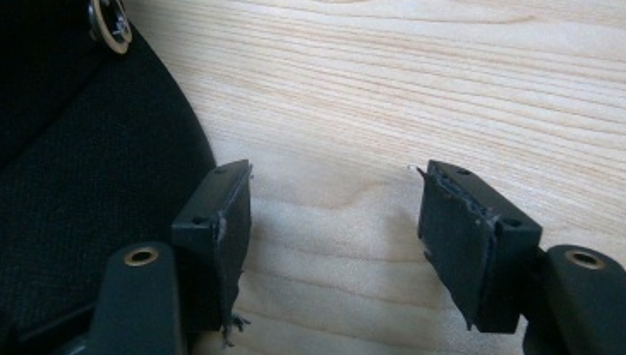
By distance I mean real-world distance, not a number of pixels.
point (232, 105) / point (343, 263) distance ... 71 mm
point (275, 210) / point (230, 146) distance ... 30 mm
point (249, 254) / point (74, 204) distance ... 52 mm
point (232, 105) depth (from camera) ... 139 mm
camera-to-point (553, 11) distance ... 167 mm
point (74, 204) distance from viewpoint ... 104 mm
